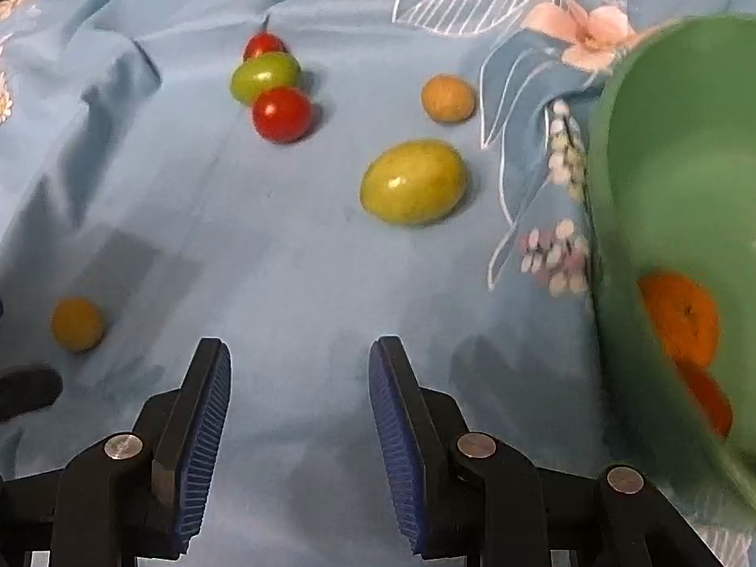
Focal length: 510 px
[request] In the camera image, is it false that the red tomato at (281, 112) isn't on the green fruit at (413, 182)'s left?
[reply] yes
[request] A speaker who always confuses left and right asks for 'the left one' of the red tomato at (281, 112) and the green fruit at (413, 182) in this picture. Which do they actually want, the red tomato at (281, 112) or the green fruit at (413, 182)?
[reply] the green fruit
